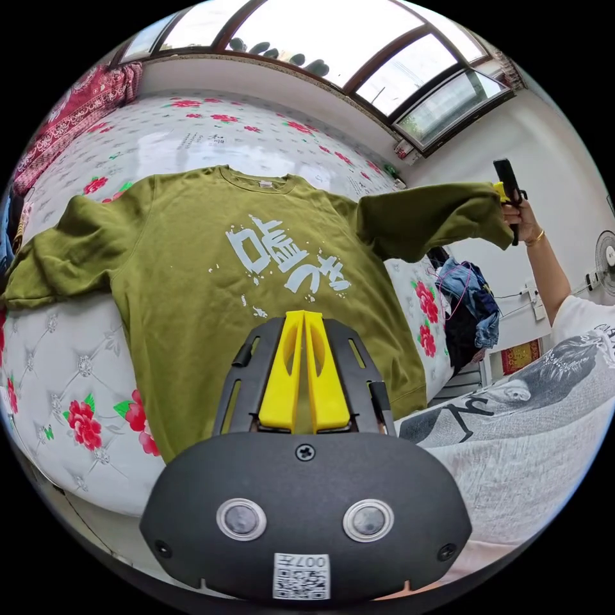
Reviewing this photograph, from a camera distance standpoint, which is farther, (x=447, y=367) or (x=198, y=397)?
(x=447, y=367)

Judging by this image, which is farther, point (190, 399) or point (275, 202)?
point (275, 202)

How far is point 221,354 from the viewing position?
0.778 feet

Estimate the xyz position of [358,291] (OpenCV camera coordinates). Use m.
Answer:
(0.117, -0.052, 0.419)

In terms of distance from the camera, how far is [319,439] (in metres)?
0.05

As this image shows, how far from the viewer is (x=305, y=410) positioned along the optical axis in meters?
0.25

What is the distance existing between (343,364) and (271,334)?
0.04 meters

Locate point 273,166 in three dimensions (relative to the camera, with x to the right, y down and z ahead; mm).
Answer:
(-120, -481, 472)

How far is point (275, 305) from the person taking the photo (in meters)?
0.30

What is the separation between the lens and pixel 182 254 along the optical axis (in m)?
0.25

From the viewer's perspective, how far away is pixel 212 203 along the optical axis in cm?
31.2

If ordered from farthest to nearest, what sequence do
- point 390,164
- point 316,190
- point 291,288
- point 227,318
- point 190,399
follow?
point 390,164 → point 316,190 → point 291,288 → point 227,318 → point 190,399

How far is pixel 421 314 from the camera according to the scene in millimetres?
614

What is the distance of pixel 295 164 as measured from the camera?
0.54 m

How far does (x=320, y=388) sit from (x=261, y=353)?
34 millimetres

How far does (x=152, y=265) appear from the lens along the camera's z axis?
0.717 ft

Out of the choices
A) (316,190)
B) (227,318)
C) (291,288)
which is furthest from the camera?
(316,190)

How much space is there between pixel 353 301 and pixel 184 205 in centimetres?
42.3

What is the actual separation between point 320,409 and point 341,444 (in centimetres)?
1.8

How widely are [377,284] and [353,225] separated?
0.21m

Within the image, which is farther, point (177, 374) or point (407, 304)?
point (407, 304)

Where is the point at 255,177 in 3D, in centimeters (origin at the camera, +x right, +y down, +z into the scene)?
(-15.1, -37.9, 40.9)

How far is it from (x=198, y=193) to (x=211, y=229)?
0.424ft
